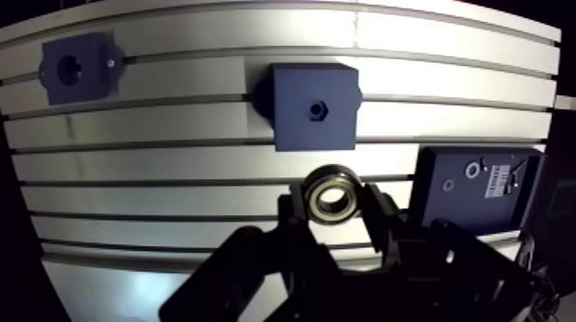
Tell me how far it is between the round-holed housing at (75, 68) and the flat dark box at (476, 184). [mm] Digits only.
532
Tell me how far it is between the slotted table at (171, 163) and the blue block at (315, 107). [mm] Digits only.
183
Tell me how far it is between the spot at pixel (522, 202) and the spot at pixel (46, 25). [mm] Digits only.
698
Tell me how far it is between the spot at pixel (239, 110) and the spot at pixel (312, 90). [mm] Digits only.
103
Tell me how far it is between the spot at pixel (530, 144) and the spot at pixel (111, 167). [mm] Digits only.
584
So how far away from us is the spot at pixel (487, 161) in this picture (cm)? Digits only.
38.0
